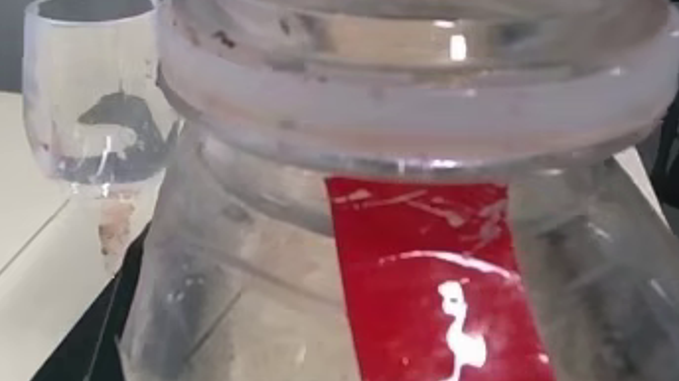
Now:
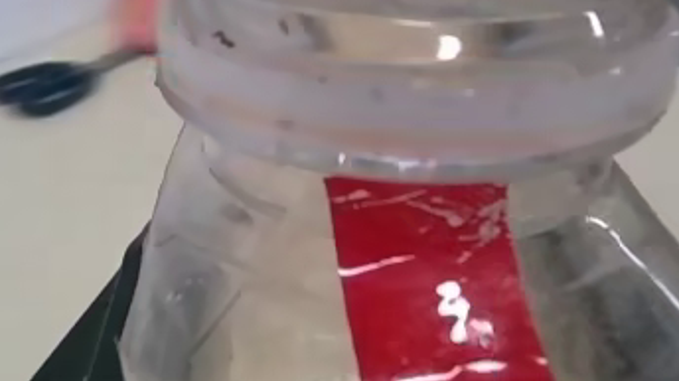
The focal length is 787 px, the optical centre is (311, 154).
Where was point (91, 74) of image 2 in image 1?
out of view
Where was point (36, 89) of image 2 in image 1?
out of view
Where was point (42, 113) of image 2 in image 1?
out of view
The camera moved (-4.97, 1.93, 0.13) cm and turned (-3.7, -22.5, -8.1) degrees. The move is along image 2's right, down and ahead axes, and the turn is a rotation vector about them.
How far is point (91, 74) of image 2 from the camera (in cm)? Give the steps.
Match in image 1: out of view, so can't triangulate
Depth ≈ 64.8 cm
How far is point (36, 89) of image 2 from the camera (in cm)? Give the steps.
Match in image 1: out of view, so can't triangulate
Depth ≈ 60.5 cm
